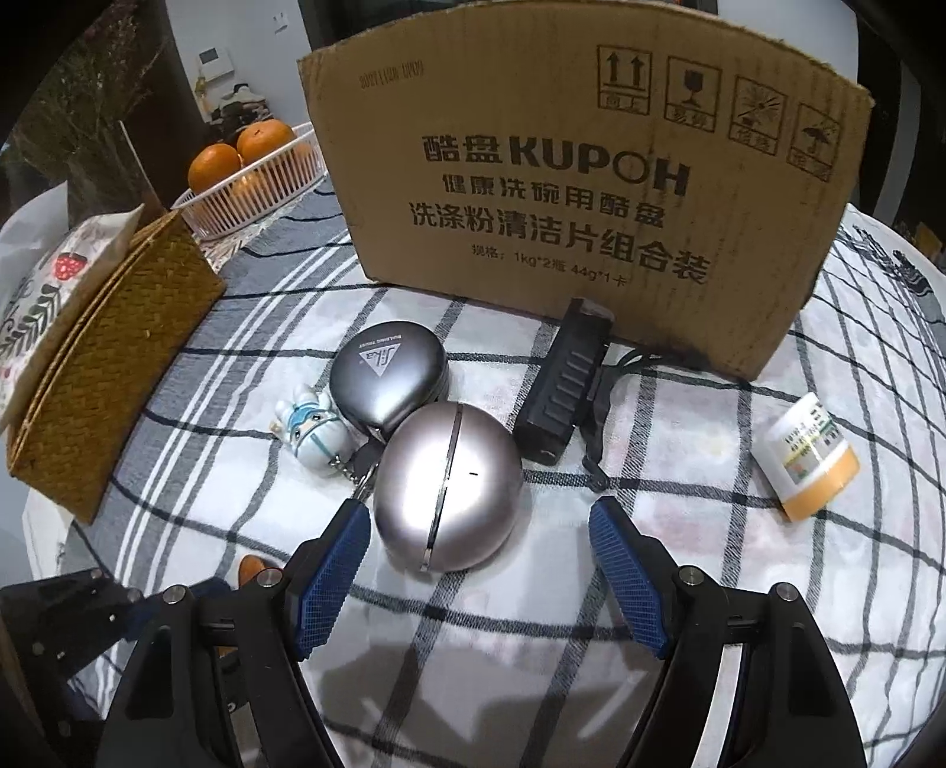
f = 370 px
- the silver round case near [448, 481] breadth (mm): 47
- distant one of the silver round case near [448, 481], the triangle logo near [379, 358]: triangle logo
